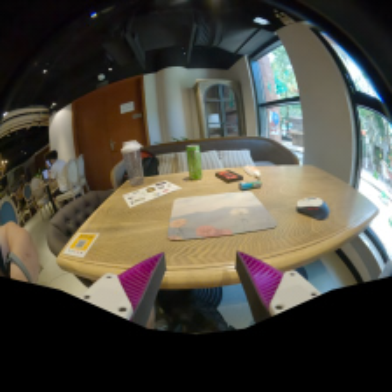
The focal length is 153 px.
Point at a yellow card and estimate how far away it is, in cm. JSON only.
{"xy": [81, 242], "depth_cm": 32.6}
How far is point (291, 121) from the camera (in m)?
1.589
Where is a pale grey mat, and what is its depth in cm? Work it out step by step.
Position in the image: (221, 214)
Opposite edges: (170, 220), (266, 209)
Apparent size = sqrt((266 - 170)**2 + (220 - 209)**2) = 97 px
Actual size ~ 26.4 cm
Depth = focal length * actual size / apparent size = 153 * 26.4 / 97 = 41.6 cm
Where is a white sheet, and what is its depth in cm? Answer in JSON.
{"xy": [151, 193], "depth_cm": 59.8}
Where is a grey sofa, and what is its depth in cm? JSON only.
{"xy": [210, 152], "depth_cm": 155.5}
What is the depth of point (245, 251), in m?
0.271
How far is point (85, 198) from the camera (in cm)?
80.6
